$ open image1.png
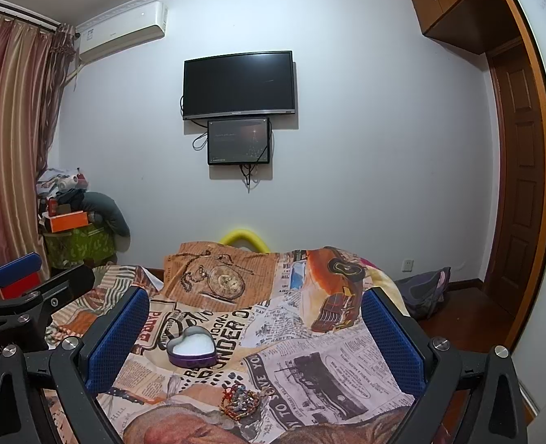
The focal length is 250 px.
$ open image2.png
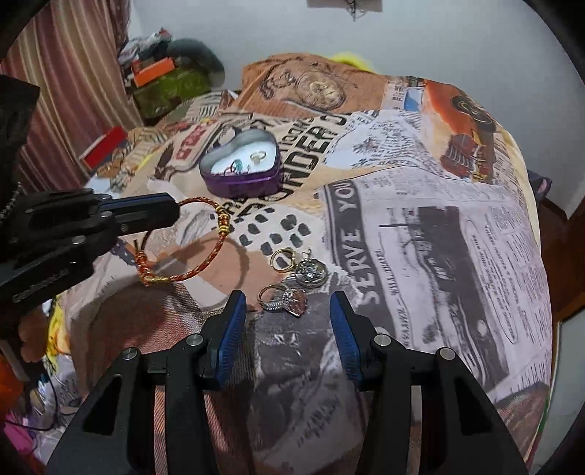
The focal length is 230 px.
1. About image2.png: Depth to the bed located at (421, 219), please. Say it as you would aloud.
Seventeen centimetres.
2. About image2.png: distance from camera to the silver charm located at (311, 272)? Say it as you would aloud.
Fifteen centimetres.
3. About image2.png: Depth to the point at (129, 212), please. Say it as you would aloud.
Eleven centimetres.
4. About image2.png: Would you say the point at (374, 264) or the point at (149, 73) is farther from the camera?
The point at (149, 73).
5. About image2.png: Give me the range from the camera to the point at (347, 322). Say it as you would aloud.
Nine centimetres.
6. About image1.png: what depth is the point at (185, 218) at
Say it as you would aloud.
One hundred seventy centimetres.
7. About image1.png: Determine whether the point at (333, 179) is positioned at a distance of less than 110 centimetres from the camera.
Nope.
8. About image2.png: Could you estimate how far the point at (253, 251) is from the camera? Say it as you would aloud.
Sixteen centimetres.
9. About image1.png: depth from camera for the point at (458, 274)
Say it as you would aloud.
One hundred seventy centimetres.
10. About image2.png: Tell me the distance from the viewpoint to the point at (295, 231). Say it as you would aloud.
Seventeen centimetres.
